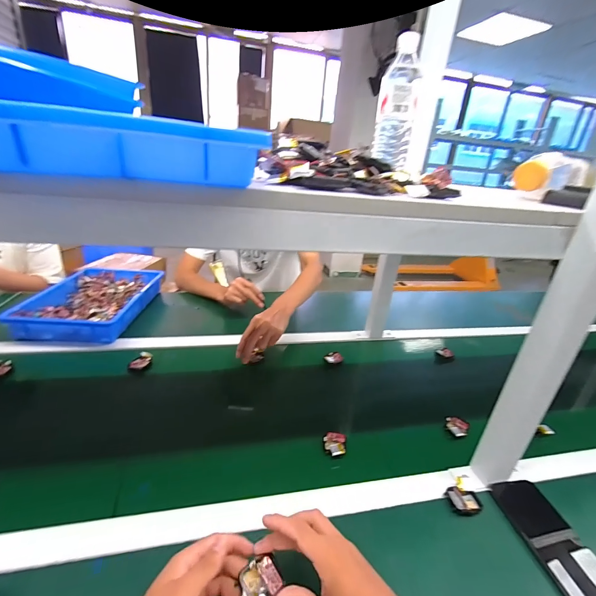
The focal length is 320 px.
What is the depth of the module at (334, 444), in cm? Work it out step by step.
Endpoints: (334, 432), (334, 457)
Real size ≈ 4.4 cm
Size in the image = 457 - 432 = 25 px
Depth = focal length · real size / size in the image = 320 · 4.4 / 25 = 56.3 cm
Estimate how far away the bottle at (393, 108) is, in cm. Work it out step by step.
Endpoints: (409, 30), (386, 163)
Real size ≈ 23.4 cm
Size in the image = √((409 - 386)² + (163 - 30)²) = 135 px
Depth = focal length · real size / size in the image = 320 · 23.4 / 135 = 55.5 cm
